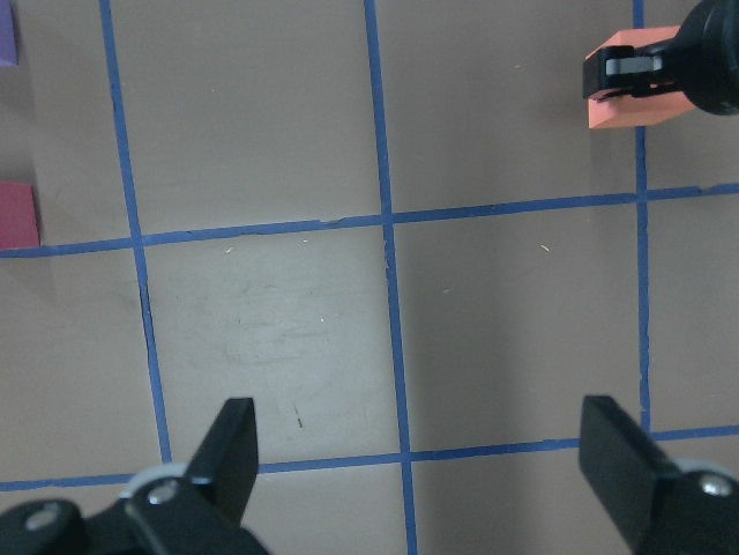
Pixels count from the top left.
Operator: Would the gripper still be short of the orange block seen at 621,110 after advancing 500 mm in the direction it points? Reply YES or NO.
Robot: NO
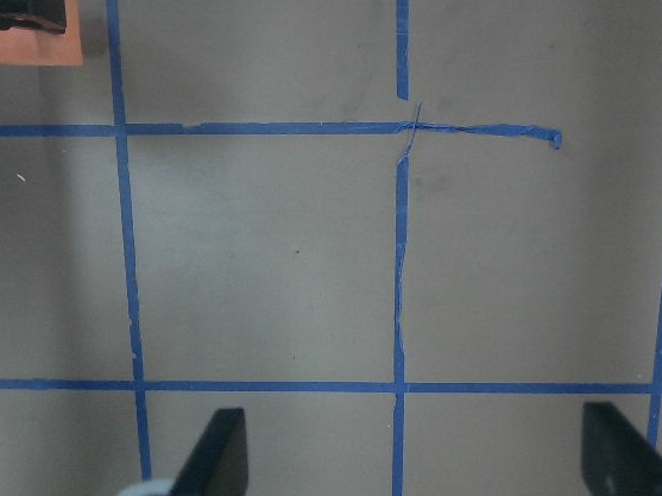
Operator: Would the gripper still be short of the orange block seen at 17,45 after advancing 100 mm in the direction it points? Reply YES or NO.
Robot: YES
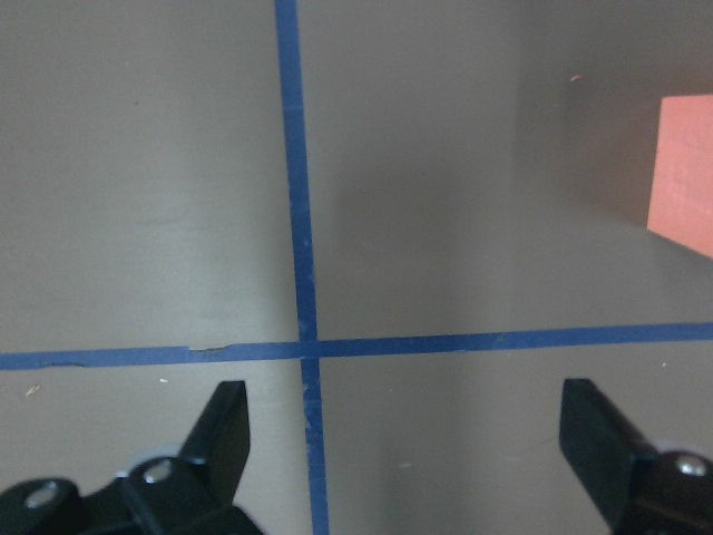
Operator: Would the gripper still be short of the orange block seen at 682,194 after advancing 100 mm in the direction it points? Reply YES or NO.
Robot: NO
